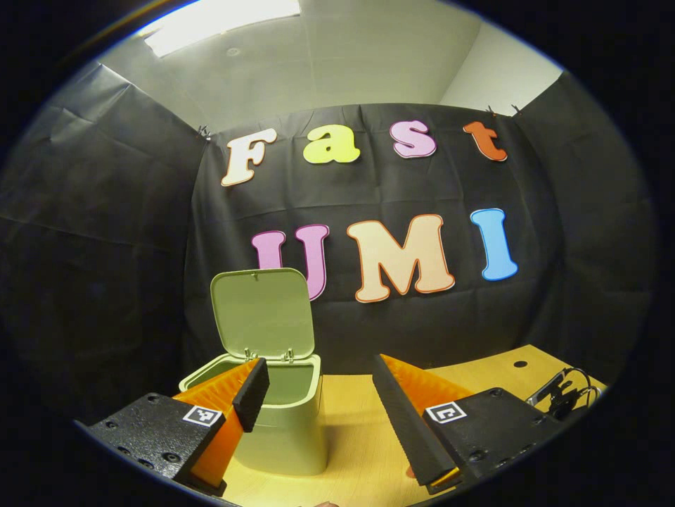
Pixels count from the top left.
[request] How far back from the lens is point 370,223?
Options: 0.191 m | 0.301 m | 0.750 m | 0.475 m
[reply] 0.750 m
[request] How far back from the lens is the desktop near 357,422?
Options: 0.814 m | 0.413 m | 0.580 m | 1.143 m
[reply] 0.413 m
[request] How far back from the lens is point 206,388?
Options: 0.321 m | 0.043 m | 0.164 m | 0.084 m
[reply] 0.084 m
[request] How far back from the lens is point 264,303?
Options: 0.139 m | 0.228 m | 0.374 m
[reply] 0.374 m
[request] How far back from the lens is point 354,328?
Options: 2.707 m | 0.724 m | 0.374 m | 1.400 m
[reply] 0.724 m
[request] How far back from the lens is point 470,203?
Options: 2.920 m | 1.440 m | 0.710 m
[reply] 0.710 m
